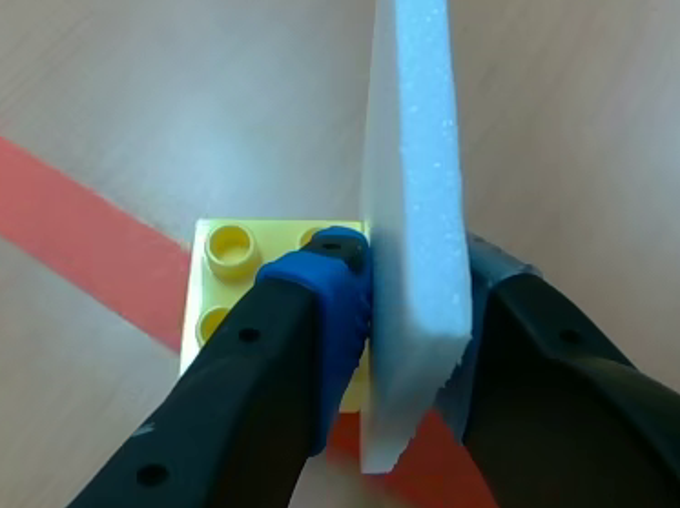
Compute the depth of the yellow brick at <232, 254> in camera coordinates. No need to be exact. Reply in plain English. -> Depth: 5 inches.
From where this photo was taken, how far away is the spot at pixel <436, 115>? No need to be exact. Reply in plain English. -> The camera is 3 inches from the spot at pixel <436, 115>.
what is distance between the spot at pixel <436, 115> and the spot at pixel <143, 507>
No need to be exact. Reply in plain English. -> Just about 2 inches.
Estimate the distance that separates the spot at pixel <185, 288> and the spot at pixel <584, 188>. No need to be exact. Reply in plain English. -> Roughly 4 inches in a straight line.
